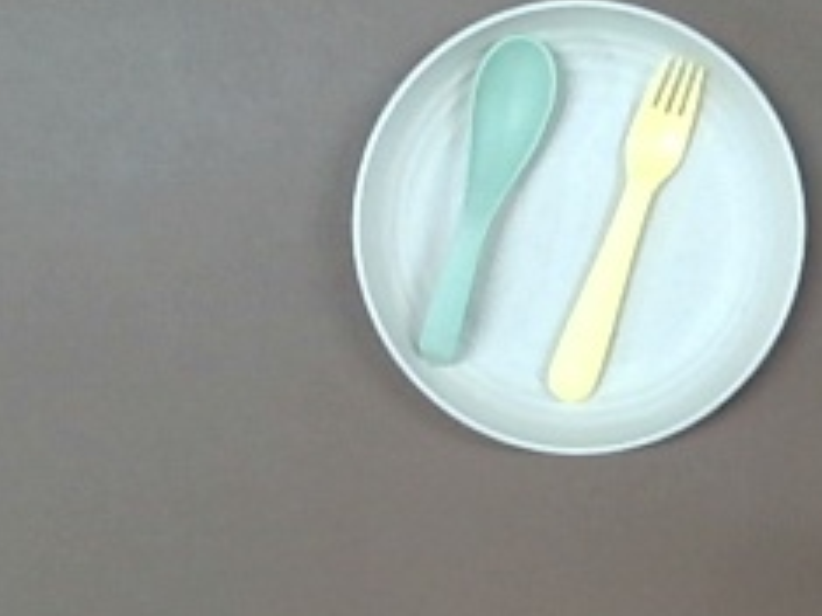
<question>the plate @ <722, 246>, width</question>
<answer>Approximately 20.0cm</answer>
